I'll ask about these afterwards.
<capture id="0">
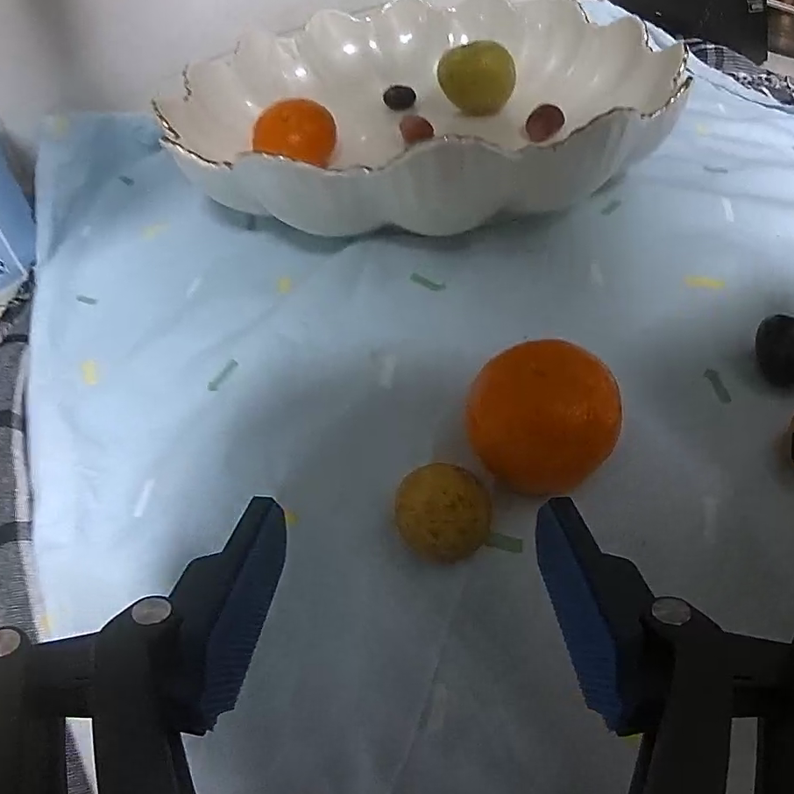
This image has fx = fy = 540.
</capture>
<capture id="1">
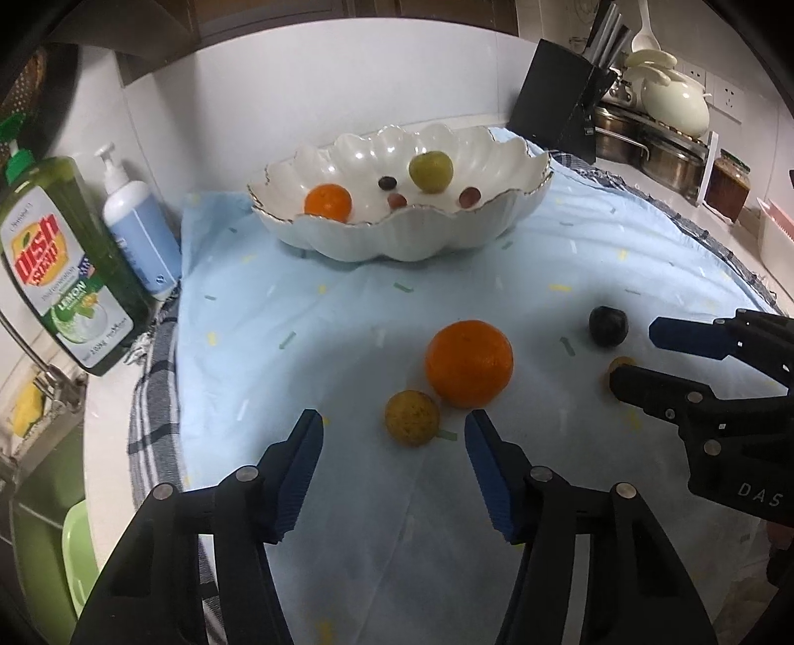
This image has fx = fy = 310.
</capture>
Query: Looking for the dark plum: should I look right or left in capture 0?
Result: Right.
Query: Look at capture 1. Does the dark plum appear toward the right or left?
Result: Right.
